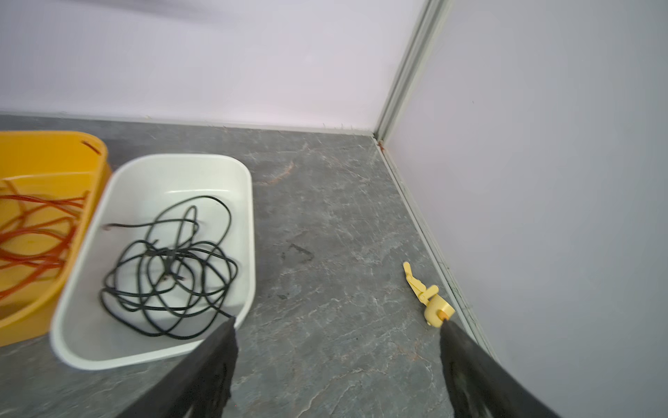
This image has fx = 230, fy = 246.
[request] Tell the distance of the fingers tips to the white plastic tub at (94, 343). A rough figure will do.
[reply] 0.26 m
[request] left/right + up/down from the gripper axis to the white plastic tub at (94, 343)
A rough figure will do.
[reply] 0.22 m to the left; 0.12 m down
